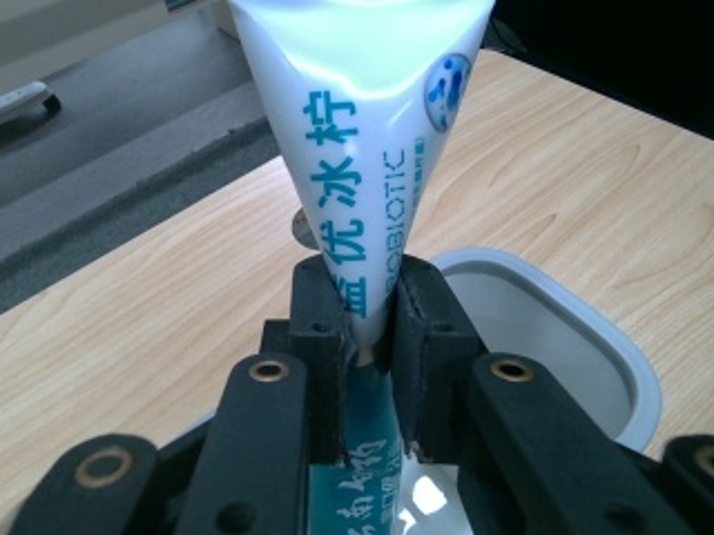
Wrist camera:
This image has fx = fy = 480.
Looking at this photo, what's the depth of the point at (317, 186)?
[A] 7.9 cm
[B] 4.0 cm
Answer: [A]
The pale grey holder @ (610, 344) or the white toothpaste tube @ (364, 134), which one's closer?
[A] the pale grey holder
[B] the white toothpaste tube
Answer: [B]
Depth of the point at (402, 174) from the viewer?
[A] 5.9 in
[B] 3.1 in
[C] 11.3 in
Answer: [B]
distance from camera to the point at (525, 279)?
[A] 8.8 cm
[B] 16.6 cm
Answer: [B]
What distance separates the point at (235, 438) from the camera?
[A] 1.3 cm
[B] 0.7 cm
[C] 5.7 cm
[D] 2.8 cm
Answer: [C]
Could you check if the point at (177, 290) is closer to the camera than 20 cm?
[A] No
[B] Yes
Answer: [A]
